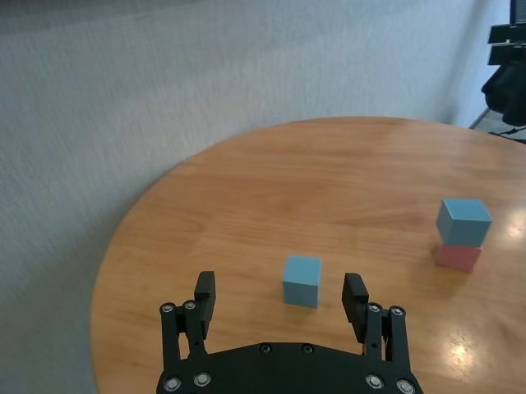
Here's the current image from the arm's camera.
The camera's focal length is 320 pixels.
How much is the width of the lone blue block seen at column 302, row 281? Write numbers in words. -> Three centimetres.
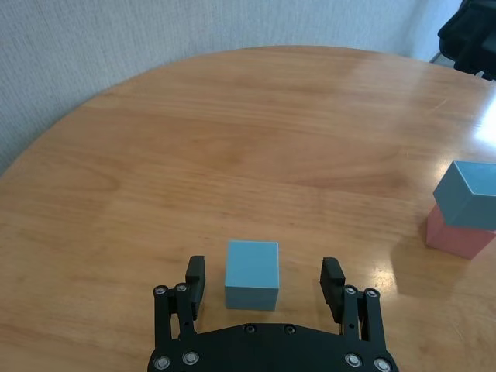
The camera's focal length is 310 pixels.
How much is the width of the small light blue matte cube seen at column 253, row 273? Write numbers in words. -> Three centimetres.
